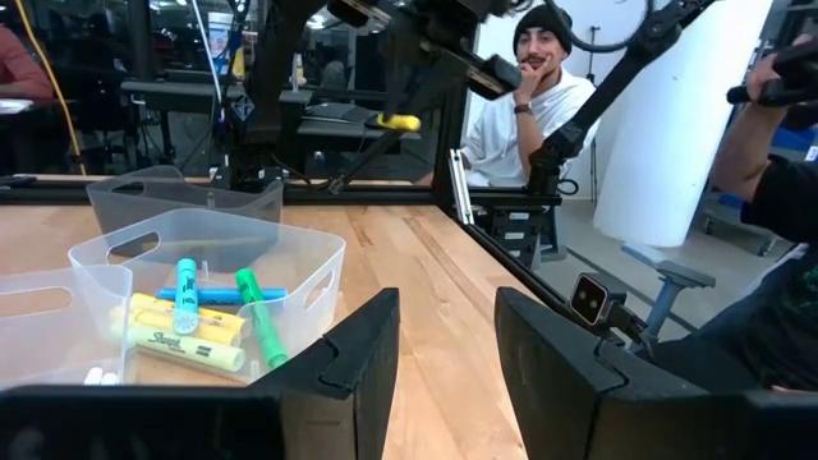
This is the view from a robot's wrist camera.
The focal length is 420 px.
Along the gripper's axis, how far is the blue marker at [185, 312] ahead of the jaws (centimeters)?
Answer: Roughly 20.2 cm.
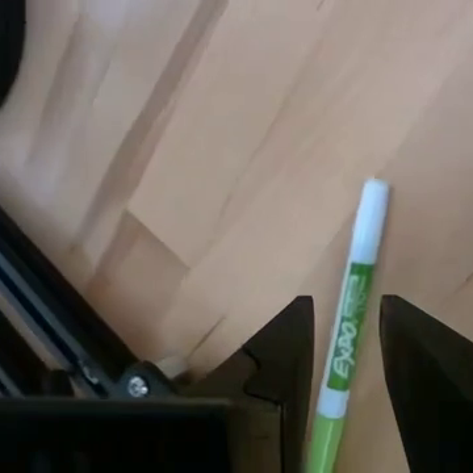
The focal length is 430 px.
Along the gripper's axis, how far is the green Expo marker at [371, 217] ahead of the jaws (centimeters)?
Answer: Roughly 5.3 cm.
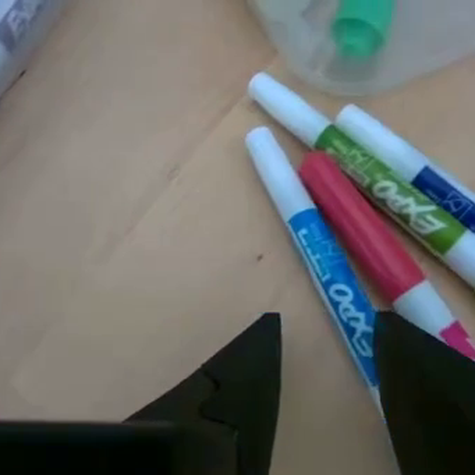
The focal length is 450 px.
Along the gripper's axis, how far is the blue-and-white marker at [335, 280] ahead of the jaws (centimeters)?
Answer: Roughly 1.2 cm.
